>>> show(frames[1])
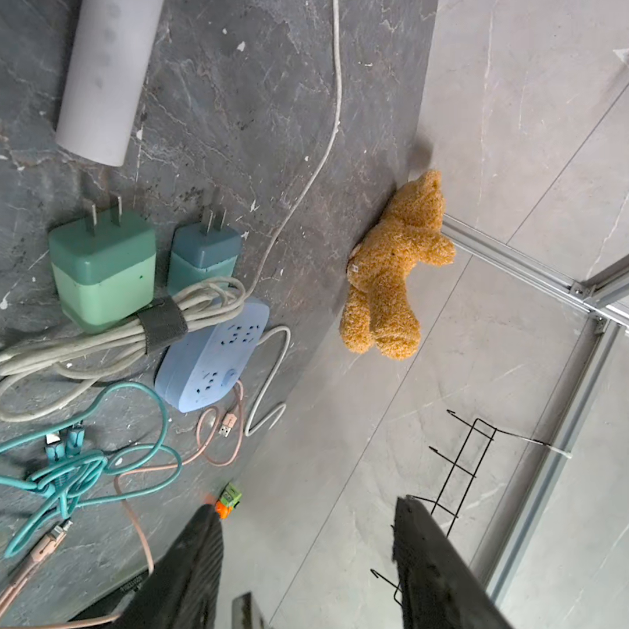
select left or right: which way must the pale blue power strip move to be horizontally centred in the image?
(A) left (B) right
(B)
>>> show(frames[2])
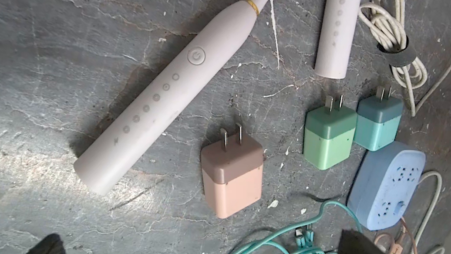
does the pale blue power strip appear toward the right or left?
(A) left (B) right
(B)
